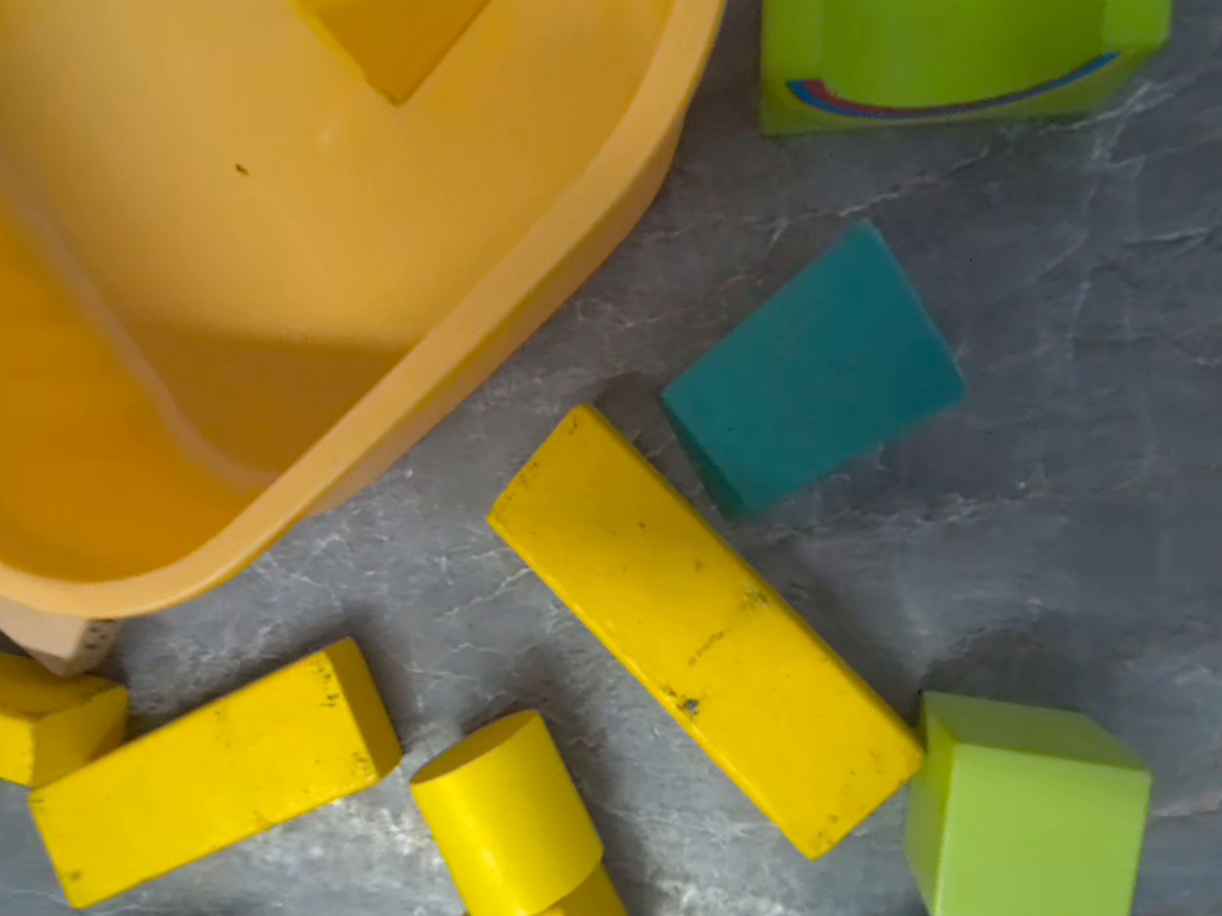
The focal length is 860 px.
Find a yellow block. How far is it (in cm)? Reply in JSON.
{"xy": [746, 678], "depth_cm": 16.3}
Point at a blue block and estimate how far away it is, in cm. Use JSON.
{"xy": [830, 371], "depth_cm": 14.1}
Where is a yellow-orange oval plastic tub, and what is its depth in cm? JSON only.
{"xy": [137, 281], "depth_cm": 19.7}
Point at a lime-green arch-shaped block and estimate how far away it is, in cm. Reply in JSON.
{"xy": [1008, 12], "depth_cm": 14.2}
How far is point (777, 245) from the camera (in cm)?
16.7
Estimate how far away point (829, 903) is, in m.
0.179
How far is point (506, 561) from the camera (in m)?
0.187
